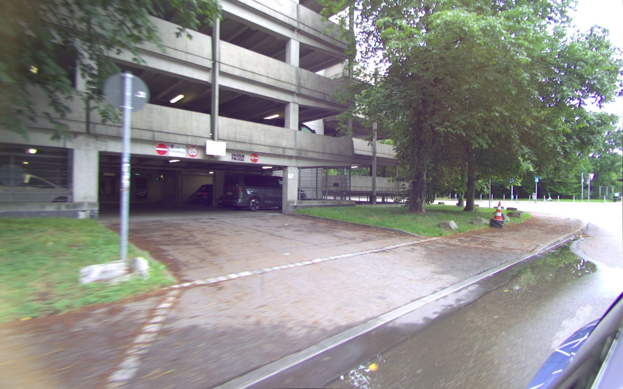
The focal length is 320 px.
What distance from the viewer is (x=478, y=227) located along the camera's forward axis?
1182cm

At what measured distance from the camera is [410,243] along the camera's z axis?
847 centimetres

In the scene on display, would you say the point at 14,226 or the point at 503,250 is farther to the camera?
the point at 503,250

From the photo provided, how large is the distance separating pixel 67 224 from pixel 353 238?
23.6 feet

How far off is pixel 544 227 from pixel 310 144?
10.5 metres

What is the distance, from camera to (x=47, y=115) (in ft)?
29.3

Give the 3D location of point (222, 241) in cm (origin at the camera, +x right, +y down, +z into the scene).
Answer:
(-202, 117, 768)

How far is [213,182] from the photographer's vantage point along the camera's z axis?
67.5ft

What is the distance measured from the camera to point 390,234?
383 inches

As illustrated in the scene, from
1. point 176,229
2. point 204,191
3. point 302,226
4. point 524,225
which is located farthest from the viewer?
point 204,191

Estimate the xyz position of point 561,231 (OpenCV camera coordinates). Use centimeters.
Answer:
(958, 147, 1214)

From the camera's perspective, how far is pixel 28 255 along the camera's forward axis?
502cm

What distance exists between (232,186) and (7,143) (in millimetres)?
8981

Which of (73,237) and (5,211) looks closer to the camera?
(73,237)

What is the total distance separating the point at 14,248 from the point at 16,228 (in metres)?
2.22

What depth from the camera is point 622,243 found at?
10123 millimetres

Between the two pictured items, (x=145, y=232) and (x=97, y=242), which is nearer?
(x=97, y=242)

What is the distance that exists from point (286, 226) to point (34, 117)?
7.63m

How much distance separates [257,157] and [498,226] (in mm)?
10101

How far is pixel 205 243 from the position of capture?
7331mm

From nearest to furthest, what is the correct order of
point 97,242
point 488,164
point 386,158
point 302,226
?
point 97,242
point 302,226
point 488,164
point 386,158

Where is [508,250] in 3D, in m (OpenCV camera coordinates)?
(5.14, 1.47, 8.22)

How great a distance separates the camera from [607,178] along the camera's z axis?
47630 mm
